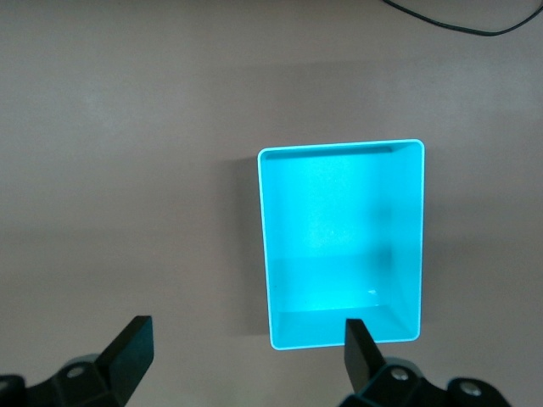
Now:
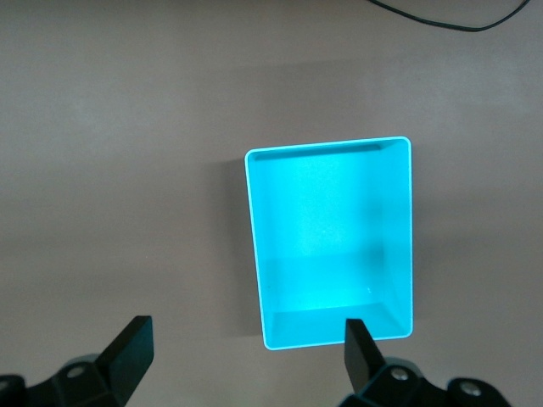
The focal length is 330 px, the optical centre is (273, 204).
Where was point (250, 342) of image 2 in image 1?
[256, 342]
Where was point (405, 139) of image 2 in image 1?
[418, 142]
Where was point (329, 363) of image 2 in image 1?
[334, 364]
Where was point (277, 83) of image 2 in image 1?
[290, 82]
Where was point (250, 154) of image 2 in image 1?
[263, 153]
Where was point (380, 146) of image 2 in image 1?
[392, 148]
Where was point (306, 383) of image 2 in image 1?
[310, 384]
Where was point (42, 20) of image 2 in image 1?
[57, 13]
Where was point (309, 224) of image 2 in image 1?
[318, 224]
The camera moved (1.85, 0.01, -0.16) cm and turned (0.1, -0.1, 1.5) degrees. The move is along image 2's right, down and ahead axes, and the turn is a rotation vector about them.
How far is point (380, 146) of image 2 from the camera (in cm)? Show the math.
In image 1: (392, 148)
Lens distortion: small
Corrected for the turn = (392, 148) rotated by (-0.1, 0.1, -1.5) degrees = (391, 145)
Parallax in x = 391 - 380 = 11 px
Pixels from centre = 391 - 273 = 118 px
Depth = (focal length × move right - pixels from centre × move ahead) / parallax = (330 × 1.85 - 118 × (-0.16)) / 11 = (610.5 - (-18.88)) / 11 = 629.38 / 11 = 57.2 cm
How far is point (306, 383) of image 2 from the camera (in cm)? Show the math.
In image 1: (310, 384)
Lens distortion: small
Corrected for the turn = (310, 384) rotated by (-0.1, 0.1, -1.5) degrees = (315, 384)
Parallax in x = 315 - 306 = 9 px, too small to triangulate
Depth by eye ≈ 65.2 cm
